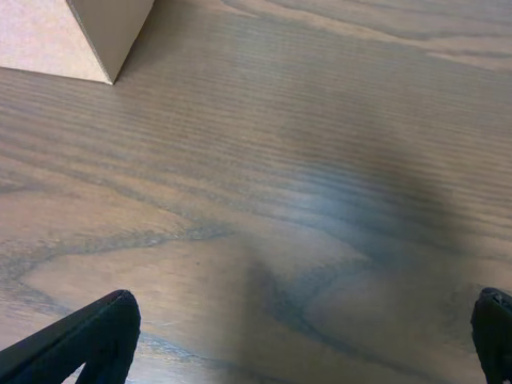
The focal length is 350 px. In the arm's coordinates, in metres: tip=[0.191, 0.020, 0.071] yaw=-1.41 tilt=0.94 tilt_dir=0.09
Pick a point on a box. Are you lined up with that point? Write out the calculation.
Box: pixel (64, 37)
Going straight down, the gripper lands at: (284, 346)
Offset right in the picture ≈ -0.139 m
Offset up in the picture ≈ 0.161 m
Picture right, in the arm's axes = (cos(yaw), sin(yaw)) = (cos(-1.41), sin(-1.41)) = (0.160, -0.987)
Picture up, in the arm's axes = (-sin(yaw), cos(yaw)) = (0.987, 0.160)
Move = offset right * picture right + offset up * picture up = -0.139 * (0.160, -0.987) + 0.161 * (0.987, 0.160) = (0.137, 0.163) m
Target = tip + move = (0.191, 0.020) + (0.137, 0.163) = (0.328, 0.183) m
Length of the move = sqrt(0.137^2 + 0.163^2) = 0.213 m
Lined up (within 0.02 m)? 0.213 >= 0.02, so no
